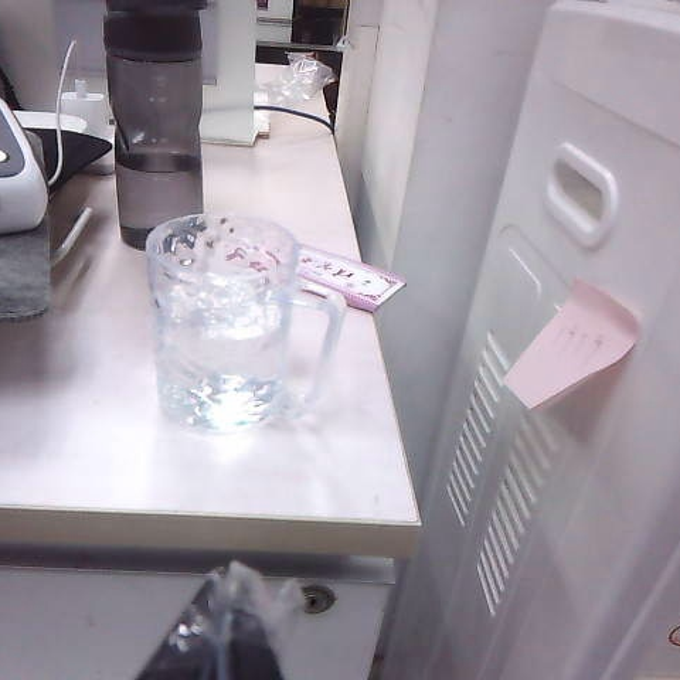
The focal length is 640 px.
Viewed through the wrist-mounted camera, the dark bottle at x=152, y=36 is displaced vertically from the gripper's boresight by 1.9 inches up.
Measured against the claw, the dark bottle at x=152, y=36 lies left.
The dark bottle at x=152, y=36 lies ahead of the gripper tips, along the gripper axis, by 16.9 inches.
